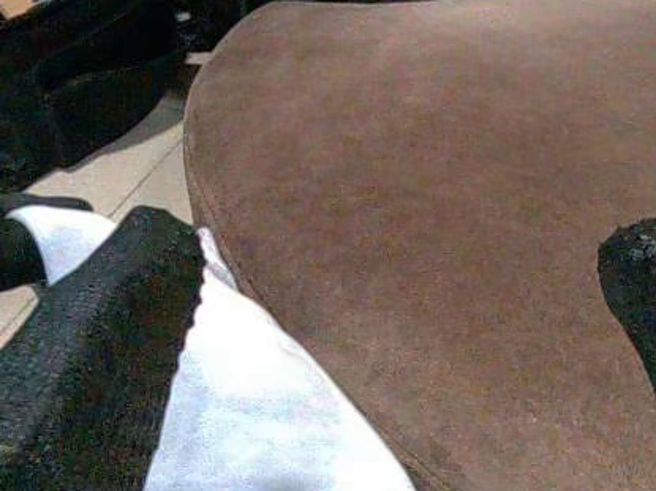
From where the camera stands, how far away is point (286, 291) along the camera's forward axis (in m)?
0.296

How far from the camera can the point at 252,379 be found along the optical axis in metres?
0.219

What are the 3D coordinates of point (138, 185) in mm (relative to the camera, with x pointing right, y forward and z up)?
(-281, 958, 90)

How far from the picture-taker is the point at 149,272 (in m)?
0.082

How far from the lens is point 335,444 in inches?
8.64

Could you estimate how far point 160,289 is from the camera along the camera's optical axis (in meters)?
0.086

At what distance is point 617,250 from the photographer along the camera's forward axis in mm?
98

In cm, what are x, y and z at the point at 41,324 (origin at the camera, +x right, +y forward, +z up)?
(-3.1, 7.1, -0.8)

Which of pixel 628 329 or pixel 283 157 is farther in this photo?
pixel 283 157

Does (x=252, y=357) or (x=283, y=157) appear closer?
(x=252, y=357)

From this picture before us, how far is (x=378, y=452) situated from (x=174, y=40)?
941 mm

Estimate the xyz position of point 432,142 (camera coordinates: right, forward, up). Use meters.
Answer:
(0.055, 0.335, 0.055)

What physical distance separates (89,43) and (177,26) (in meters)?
0.182

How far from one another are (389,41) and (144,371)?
0.394 metres

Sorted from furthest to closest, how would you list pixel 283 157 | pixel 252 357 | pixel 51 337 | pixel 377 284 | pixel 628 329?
1. pixel 283 157
2. pixel 377 284
3. pixel 252 357
4. pixel 628 329
5. pixel 51 337

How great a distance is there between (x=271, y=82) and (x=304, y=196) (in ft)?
0.398

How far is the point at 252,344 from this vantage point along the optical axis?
216 millimetres

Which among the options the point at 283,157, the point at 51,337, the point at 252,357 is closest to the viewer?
the point at 51,337

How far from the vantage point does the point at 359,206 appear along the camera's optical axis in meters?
0.308

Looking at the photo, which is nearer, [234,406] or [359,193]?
[234,406]

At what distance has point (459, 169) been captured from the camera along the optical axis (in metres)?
0.317

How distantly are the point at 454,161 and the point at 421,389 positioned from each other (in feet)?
0.408

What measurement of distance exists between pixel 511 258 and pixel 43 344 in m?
0.232
